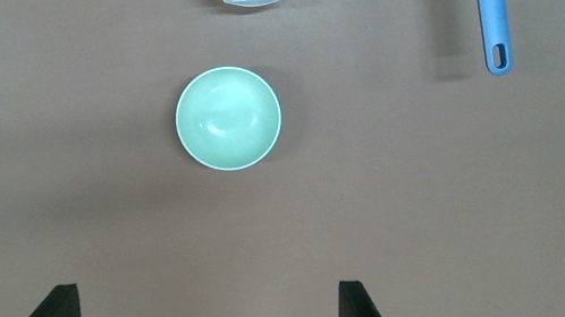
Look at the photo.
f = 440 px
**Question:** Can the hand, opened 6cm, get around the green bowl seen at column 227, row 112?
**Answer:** No.

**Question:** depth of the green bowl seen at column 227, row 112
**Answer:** 0.608m.

